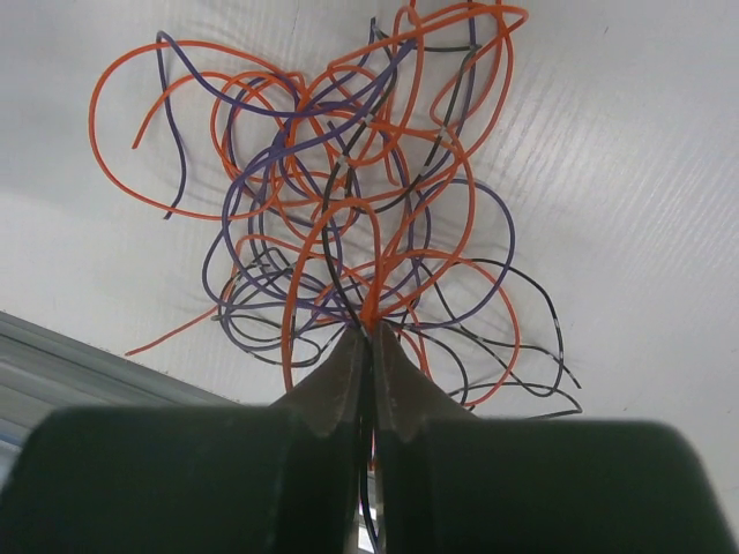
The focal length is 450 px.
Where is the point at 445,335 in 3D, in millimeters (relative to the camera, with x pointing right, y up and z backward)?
(36, -28, -229)

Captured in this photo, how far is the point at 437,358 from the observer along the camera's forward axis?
0.771ft

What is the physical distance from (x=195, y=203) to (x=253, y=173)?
0.118 feet

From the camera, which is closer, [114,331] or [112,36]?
[112,36]

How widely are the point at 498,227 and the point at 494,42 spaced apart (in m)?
0.077

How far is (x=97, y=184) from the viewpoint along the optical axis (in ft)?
0.725

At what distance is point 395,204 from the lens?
206 mm

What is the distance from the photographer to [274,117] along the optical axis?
19.5 centimetres

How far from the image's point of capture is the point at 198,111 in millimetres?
202

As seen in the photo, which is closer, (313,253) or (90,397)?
(313,253)

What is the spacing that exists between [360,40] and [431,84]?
3.4 cm

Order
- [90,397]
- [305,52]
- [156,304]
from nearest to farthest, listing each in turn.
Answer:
[305,52] < [156,304] < [90,397]

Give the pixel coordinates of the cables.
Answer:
(346, 173)

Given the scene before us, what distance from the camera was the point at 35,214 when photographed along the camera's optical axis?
0.759 ft

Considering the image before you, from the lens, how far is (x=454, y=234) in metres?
0.209

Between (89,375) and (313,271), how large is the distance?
0.541ft

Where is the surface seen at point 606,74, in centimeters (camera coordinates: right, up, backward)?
(9.4, 8.3, -18.0)

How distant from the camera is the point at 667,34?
17.3 cm
